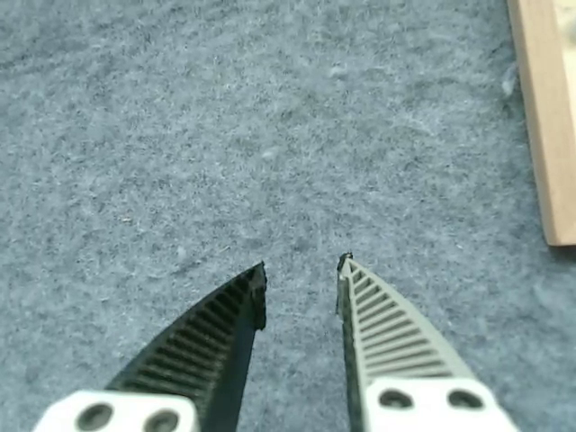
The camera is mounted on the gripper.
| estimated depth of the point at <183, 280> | 0.155m |
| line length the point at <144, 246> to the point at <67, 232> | 0.035m |
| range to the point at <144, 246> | 0.159m |
